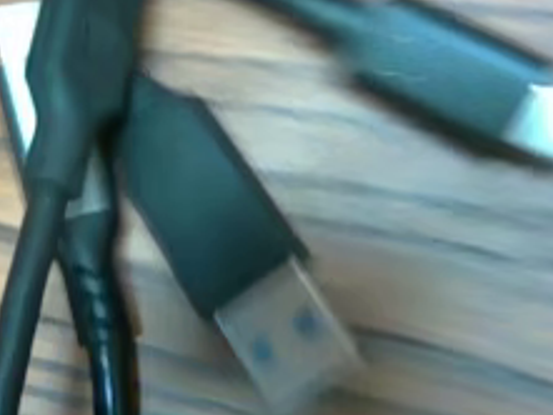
### Estimate depth: the spot at (336, 86).
10.5 centimeters.

### is the spot at (551, 408) closer than 6 centimeters to the camera
No.

### If I'm looking through this camera, how far away is the spot at (331, 153)?
10.3 centimeters.

### please estimate depth for the spot at (128, 146)
10.1 centimeters.

### Estimate how far from the lens the spot at (464, 271) is.
10.0 centimeters.

### Depth of the spot at (496, 368) from the viewer?
9.8 centimeters.

